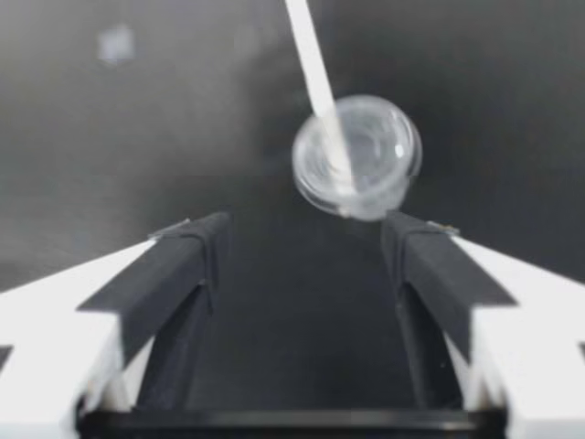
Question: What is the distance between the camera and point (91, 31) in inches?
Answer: 13.6

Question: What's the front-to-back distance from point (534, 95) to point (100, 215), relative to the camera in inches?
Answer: 1.9

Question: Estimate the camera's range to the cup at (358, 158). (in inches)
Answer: 9.4

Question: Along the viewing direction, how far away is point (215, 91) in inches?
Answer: 11.3

